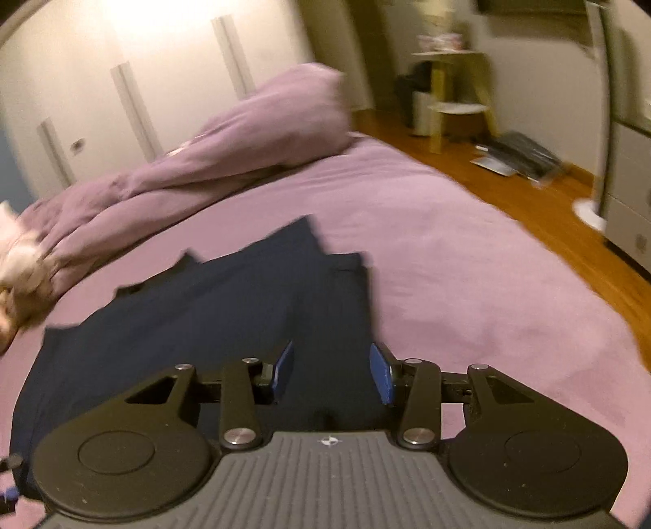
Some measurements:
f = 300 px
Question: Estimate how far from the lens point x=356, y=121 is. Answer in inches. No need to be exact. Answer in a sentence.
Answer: From the lens, point x=356, y=121 is about 118 inches away.

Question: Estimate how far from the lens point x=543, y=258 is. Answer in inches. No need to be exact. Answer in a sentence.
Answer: From the lens, point x=543, y=258 is about 11 inches away.

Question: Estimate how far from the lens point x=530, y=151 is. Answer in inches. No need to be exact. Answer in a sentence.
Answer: From the lens, point x=530, y=151 is about 53 inches away.

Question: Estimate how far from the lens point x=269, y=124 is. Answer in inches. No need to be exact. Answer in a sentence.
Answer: From the lens, point x=269, y=124 is about 25 inches away.

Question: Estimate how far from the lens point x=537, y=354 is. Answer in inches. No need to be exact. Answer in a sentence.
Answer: From the lens, point x=537, y=354 is about 8 inches away.

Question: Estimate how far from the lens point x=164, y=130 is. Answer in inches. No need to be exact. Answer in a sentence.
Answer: From the lens, point x=164, y=130 is about 71 inches away.

